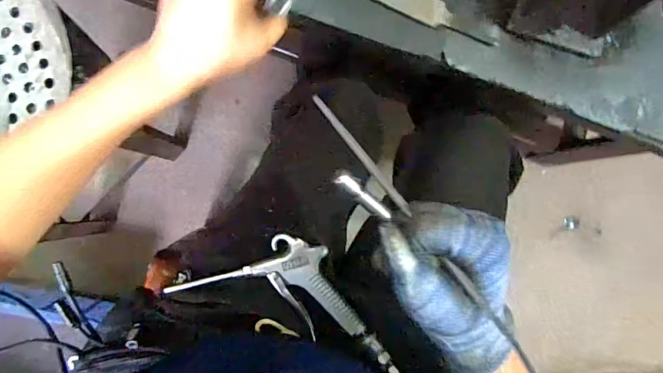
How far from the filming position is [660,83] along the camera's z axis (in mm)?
399

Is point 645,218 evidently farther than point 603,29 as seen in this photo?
Yes

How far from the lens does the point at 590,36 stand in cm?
38.5

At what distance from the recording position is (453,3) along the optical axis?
0.381m

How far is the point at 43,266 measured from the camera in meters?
0.751

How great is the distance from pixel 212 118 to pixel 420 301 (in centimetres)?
78.7

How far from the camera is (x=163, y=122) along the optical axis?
89.3 cm

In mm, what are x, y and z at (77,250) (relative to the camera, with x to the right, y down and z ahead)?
(-485, 122, 806)

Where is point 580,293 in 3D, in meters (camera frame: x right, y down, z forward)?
(0.558, 0.239, 1.056)

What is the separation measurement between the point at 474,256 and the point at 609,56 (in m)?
0.259

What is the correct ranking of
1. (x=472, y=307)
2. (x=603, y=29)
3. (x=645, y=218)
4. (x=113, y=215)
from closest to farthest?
1. (x=472, y=307)
2. (x=603, y=29)
3. (x=113, y=215)
4. (x=645, y=218)

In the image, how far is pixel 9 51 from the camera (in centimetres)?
39.6

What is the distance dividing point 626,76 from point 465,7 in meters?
0.151

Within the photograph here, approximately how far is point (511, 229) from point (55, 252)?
0.961 metres

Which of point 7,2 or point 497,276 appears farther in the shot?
point 7,2

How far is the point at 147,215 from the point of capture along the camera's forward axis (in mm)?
905

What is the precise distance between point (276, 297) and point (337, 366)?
3.42 inches

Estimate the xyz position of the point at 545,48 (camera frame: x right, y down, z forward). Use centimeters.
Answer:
(18.4, -12.1, 39.0)

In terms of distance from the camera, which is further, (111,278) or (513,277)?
(513,277)

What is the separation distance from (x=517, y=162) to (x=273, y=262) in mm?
273

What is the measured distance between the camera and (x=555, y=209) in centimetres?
102.9

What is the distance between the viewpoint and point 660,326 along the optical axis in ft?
3.402

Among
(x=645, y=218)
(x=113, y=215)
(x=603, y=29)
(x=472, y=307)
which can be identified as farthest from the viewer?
(x=645, y=218)
